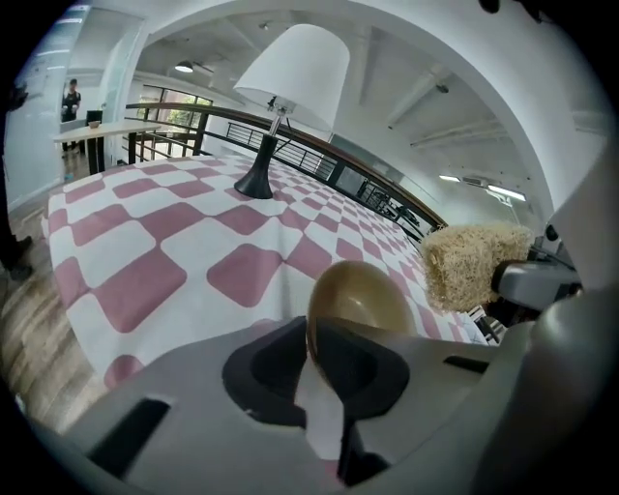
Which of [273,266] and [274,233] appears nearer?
[273,266]

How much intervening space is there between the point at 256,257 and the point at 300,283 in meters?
0.065

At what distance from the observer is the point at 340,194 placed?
846 millimetres

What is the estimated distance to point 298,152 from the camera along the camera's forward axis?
19.986 feet

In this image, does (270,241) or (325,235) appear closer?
(270,241)

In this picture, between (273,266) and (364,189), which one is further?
(364,189)

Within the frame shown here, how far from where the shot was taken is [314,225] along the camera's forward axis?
1.096 ft

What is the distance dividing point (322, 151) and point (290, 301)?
3.265 ft

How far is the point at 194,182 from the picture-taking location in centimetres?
25.3

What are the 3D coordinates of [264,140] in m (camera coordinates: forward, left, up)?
(0.268, 0.096, 0.225)

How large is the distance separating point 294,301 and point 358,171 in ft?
3.222

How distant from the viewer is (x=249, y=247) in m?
0.188

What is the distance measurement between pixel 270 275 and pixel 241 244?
0.207 feet

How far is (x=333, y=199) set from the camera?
640 mm

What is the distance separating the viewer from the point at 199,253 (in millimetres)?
146

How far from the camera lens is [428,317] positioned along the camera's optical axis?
0.248 metres

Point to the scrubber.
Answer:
(473, 263)

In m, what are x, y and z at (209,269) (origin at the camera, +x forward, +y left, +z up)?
(0.138, 0.107, -0.026)
